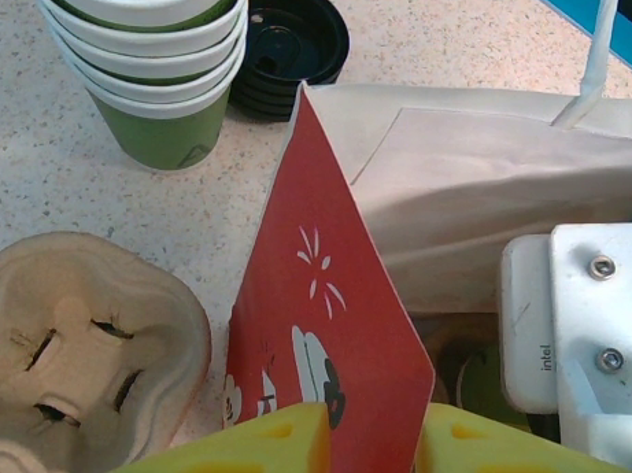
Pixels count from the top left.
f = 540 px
the gift bag at (461, 172) fingertip range (cm): 7
